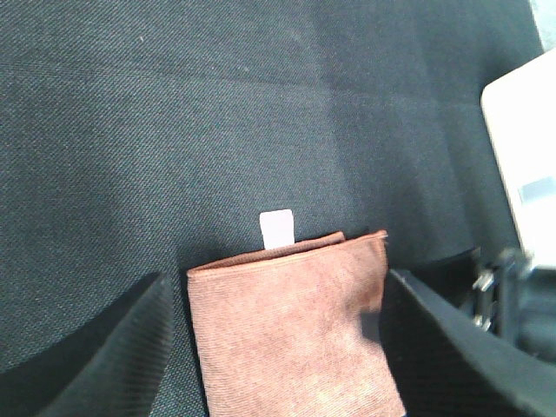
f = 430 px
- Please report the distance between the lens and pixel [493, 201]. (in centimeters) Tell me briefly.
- The z-distance from the camera to pixel [493, 201] is 48.0 cm.
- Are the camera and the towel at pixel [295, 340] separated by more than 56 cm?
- no
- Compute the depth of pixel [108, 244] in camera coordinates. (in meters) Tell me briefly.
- Relative to the camera, pixel [108, 244] sits at a depth of 0.248 m.
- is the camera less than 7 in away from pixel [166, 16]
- no
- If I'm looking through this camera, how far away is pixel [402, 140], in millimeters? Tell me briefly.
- Pixel [402, 140] lies at roughly 417 mm from the camera.
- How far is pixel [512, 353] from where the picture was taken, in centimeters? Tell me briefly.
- The z-distance from the camera to pixel [512, 353] is 7.8 cm.
